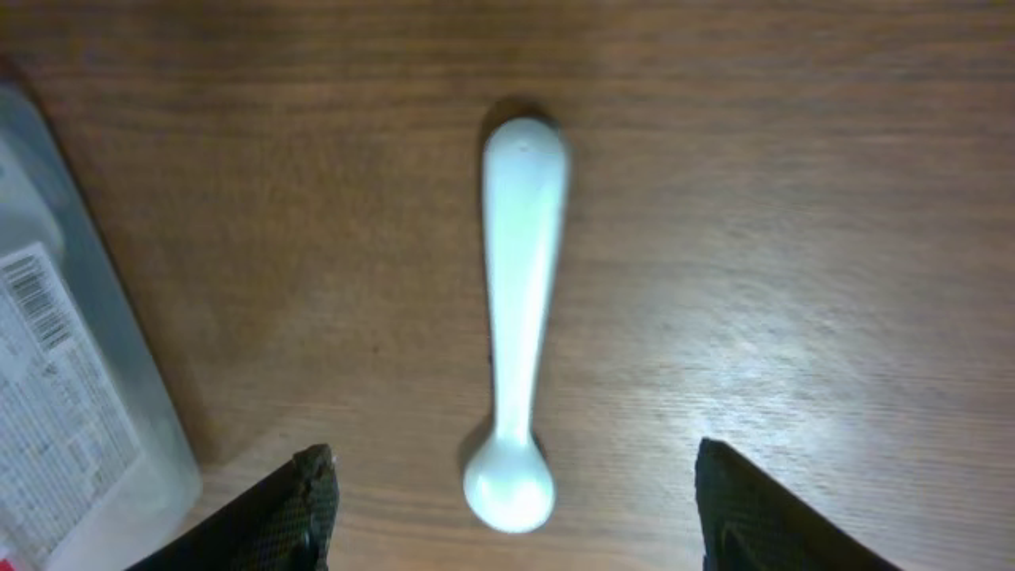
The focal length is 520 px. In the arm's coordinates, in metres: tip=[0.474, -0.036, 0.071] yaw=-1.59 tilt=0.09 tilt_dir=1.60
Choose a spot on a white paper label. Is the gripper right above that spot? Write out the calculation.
White paper label: pixel (68, 443)
Spot straight below the gripper: (524, 308)
Offset right in the picture ≈ -0.129 m
Offset up in the picture ≈ -0.033 m
Picture right, in the arm's axes = (cos(yaw), sin(yaw)) = (cos(-1.59), sin(-1.59)) = (-0.019, -1.000)
Picture up, in the arm's axes = (-sin(yaw), cos(yaw)) = (1.000, -0.019)
Move = offset right × picture right + offset up × picture up = -0.129 × (-0.019, -1.000) + (-0.033) × (1.000, -0.019) = (-0.031, 0.130) m
Goal = tip + move = (0.474, -0.036) + (-0.031, 0.130) = (0.443, 0.094) m
Length of the move = √((-0.031)² + 0.130²) = 0.134 m
Lined up (within 0.02 m)? 0.134 ≥ 0.02, so no
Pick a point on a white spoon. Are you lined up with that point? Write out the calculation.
White spoon: pixel (509, 481)
Spot straight below the gripper: (524, 308)
Offset right in the picture ≈ -0.005 m
Offset up in the picture ≈ -0.073 m
Picture right, in the arm's axes = (cos(yaw), sin(yaw)) = (cos(-1.59), sin(-1.59)) = (-0.019, -1.000)
Picture up, in the arm's axes = (-sin(yaw), cos(yaw)) = (1.000, -0.019)
Move = offset right × picture right + offset up × picture up = -0.005 × (-0.019, -1.000) + (-0.073) × (1.000, -0.019) = (-0.073, 0.006) m
Goal = tip + move = (0.474, -0.036) + (-0.073, 0.006) = (0.401, -0.030) m
Length of the move = √((-0.073)² + 0.006²) = 0.073 m
Lined up (within 0.02 m)? 0.073 ≥ 0.02, so no
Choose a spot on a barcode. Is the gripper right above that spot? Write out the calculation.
Barcode: pixel (26, 278)
Spot straight below the gripper: (524, 308)
Offset right in the picture ≈ -0.134 m
Offset up in the picture ≈ 0.014 m
Picture right, in the arm's axes = (cos(yaw), sin(yaw)) = (cos(-1.59), sin(-1.59)) = (-0.019, -1.000)
Picture up, in the arm's axes = (-sin(yaw), cos(yaw)) = (1.000, -0.019)
Move = offset right × picture right + offset up × picture up = -0.134 × (-0.019, -1.000) + 0.014 × (1.000, -0.019) = (0.017, 0.134) m
Goal = tip + move = (0.474, -0.036) + (0.017, 0.134) = (0.491, 0.098) m
Length of the move = √(0.017² + 0.134²) = 0.135 m
Lined up (within 0.02 m)? 0.135 ≥ 0.02, so no
